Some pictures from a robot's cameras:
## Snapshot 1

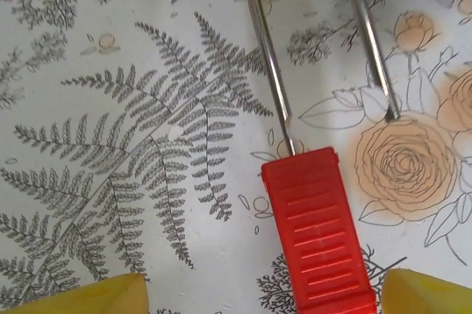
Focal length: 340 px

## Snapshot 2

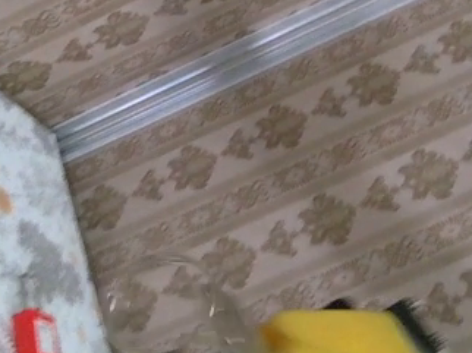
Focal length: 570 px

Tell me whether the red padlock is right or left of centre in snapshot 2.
left
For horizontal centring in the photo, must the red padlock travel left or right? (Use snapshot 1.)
left
